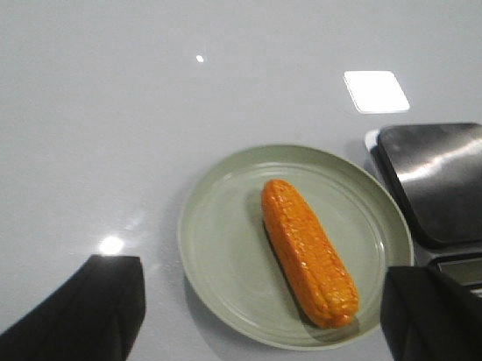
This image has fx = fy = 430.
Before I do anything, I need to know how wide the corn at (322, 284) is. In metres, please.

0.042m

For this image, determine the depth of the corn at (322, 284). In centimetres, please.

31.0cm

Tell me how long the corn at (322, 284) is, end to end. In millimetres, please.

128mm

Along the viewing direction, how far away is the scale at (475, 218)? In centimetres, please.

38.3cm

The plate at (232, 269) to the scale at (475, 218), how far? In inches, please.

8.6in

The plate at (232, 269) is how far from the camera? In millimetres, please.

347mm

